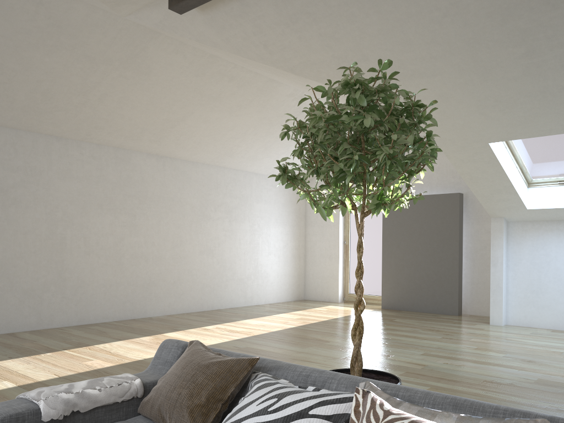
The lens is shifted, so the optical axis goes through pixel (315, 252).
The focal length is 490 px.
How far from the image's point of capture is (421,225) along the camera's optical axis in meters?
9.36

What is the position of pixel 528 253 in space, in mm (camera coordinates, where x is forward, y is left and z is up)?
(7644, -3325, -16)

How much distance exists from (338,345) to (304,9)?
12.2ft

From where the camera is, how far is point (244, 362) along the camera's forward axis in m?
1.99

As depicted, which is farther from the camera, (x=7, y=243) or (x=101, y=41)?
(x=7, y=243)

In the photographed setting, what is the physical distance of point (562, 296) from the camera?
24.1 ft

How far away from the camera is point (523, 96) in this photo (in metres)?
5.00

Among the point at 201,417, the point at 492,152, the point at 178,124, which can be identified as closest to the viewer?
the point at 201,417

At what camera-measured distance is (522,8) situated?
13.2 feet

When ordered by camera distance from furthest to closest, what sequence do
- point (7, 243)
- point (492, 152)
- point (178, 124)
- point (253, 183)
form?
1. point (253, 183)
2. point (178, 124)
3. point (7, 243)
4. point (492, 152)

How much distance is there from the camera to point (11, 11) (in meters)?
4.88

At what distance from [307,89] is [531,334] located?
15.7 ft

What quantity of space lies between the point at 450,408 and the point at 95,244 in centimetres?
712

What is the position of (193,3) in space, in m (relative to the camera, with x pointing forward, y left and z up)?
(4.60, 1.15, 2.34)

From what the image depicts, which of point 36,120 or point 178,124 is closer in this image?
point 36,120

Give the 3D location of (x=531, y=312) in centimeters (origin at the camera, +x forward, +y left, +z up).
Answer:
(762, -336, -94)

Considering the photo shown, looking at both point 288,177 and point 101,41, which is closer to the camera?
point 288,177

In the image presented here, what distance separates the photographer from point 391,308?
9.75m

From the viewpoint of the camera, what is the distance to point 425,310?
9.30 meters

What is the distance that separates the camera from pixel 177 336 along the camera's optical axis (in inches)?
255

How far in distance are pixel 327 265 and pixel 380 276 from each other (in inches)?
50.8

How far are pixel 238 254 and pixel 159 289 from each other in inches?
75.6

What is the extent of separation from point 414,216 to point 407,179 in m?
7.35
